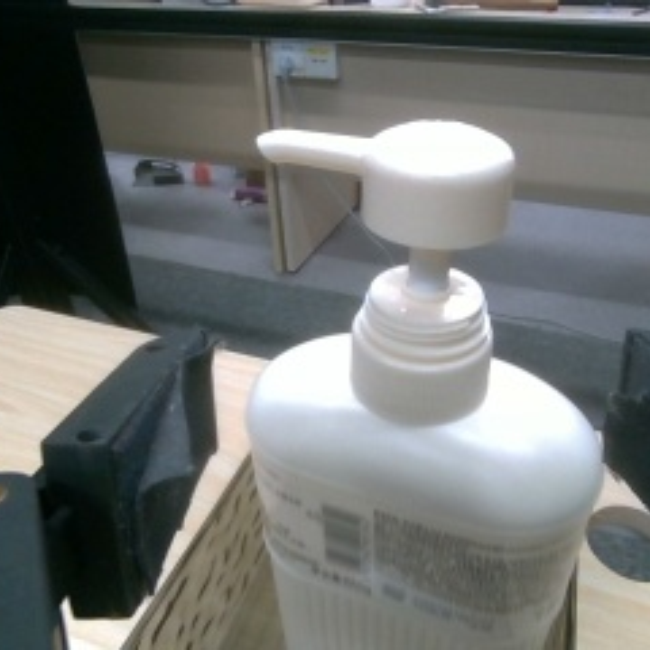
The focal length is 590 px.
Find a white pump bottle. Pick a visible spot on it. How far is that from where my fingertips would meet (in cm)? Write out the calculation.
Where the fingertips would meet: at (405, 359), depth ≈ 11.2 cm
White pump bottle: at (423, 475), depth ≈ 14.1 cm
Forward = object depth − fingertip depth = 14.1 − 11.2 = 2.9 cm
Right of the fingertips ≈ 0.7 cm
Down from the fingertips ≈ 3.0 cm
Distance = √(forward² + right² + down²) = √(2.9² + 0.7² + 3.0²) = 4.2 cm
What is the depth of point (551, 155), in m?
1.36
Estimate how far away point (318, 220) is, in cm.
184.8
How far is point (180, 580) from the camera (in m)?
0.24
